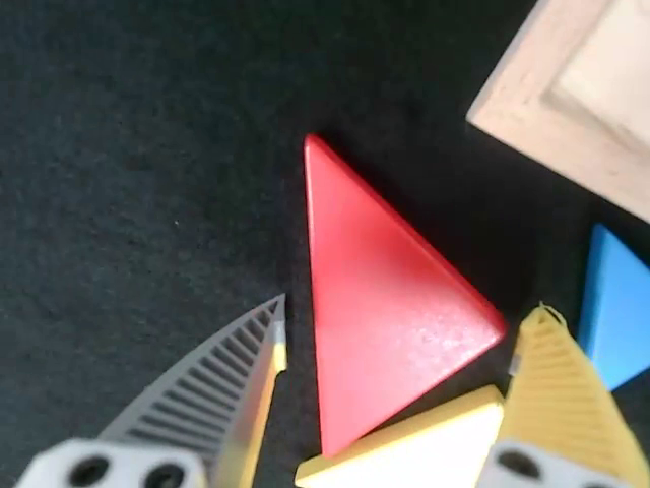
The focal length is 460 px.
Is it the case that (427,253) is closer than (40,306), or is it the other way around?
(427,253)

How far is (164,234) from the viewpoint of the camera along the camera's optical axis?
0.396ft

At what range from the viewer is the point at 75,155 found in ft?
0.383

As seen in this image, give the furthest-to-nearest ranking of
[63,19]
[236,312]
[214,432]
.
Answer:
[236,312]
[63,19]
[214,432]

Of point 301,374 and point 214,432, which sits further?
point 301,374

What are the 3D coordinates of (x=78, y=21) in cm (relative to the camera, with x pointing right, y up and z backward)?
(-5.3, 4.9, -10.5)

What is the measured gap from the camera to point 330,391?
12.8cm

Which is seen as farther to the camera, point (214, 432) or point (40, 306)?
point (40, 306)

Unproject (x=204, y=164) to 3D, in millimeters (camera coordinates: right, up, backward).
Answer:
(-27, 18, -112)

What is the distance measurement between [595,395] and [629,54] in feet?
0.216

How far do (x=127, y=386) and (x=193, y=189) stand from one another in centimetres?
6.9

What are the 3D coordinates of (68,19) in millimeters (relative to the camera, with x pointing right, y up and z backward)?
(-56, 49, -105)

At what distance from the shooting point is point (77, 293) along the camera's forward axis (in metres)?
0.133

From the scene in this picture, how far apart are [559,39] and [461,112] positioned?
0.021 metres

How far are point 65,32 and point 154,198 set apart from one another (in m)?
0.042

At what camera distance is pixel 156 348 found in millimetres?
135

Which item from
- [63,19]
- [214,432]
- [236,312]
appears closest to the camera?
[214,432]

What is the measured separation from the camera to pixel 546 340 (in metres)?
0.106

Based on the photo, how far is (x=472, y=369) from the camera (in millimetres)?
122

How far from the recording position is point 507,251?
108mm

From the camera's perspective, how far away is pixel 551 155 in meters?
0.092

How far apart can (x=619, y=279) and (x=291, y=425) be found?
0.094 meters

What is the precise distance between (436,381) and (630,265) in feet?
0.174
